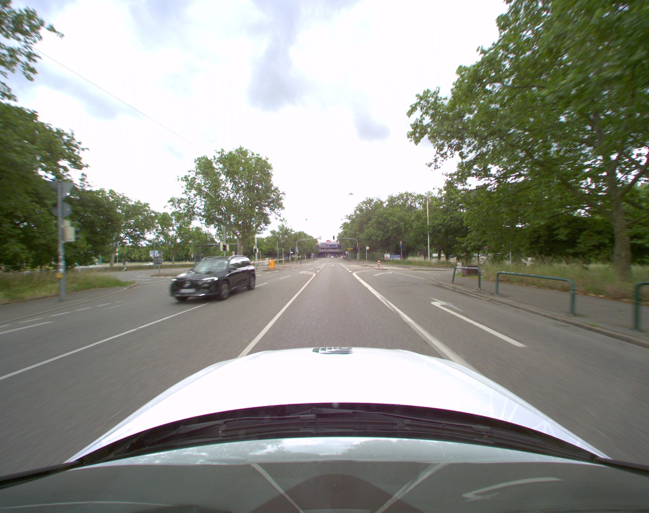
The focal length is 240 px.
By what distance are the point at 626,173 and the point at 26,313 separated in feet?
106

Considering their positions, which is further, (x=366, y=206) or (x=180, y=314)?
(x=366, y=206)

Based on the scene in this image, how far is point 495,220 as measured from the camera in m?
18.3

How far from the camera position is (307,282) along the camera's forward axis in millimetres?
14238

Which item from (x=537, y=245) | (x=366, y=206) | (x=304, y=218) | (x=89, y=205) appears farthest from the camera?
(x=366, y=206)

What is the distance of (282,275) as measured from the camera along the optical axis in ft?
67.1

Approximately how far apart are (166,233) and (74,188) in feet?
170

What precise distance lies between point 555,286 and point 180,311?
13.5 metres

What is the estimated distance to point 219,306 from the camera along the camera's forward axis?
25.7 feet

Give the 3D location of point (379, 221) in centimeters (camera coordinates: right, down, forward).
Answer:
(1030, -680, 4955)

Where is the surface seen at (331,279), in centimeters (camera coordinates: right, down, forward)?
(13, 157, 1583)

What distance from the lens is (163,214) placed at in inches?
2089

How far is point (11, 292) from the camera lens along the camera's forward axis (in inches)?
370

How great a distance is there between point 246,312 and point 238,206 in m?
25.1

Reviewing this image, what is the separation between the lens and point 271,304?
7.90 m

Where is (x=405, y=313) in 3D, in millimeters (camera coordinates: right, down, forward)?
(1991, 1508, 6305)

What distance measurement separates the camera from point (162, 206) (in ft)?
94.2

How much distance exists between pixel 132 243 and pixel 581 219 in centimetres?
6555

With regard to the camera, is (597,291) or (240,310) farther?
(597,291)

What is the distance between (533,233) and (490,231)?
23.7 ft

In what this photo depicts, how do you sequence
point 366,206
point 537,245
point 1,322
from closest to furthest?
1. point 1,322
2. point 537,245
3. point 366,206

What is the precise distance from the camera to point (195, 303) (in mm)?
8675
